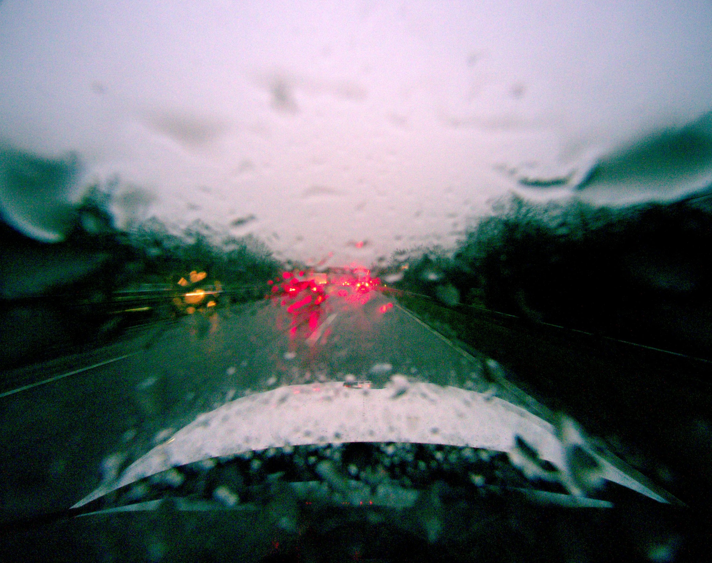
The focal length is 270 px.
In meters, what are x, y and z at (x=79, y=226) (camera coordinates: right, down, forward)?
(-31.33, -5.82, 29.62)

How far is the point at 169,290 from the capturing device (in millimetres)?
13872

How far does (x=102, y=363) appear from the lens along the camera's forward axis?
5169mm

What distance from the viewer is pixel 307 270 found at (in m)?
15.1

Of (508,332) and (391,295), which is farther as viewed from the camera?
(391,295)

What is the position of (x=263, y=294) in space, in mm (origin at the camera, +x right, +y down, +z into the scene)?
(-8417, 1205, 23050)

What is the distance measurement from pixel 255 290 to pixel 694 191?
85.8ft

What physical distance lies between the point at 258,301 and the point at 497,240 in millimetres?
20088

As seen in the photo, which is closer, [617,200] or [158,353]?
[158,353]

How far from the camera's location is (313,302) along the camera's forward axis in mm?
15192

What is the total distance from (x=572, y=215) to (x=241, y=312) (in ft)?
75.6

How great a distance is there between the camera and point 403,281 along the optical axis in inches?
863

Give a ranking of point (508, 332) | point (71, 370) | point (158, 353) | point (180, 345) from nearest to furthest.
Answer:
point (71, 370)
point (158, 353)
point (180, 345)
point (508, 332)

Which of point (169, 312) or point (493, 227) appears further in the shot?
point (493, 227)

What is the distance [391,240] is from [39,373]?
19541mm

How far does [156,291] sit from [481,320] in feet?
47.6

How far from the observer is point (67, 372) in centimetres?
465

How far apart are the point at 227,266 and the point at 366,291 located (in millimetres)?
18221

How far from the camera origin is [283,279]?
48.9 feet

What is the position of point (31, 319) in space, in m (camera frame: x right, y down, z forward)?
(-9.74, 1.15, 7.88)

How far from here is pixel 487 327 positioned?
7963 mm

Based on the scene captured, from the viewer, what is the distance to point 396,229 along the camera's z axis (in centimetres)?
2164

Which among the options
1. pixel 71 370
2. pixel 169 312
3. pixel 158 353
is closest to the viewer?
pixel 71 370
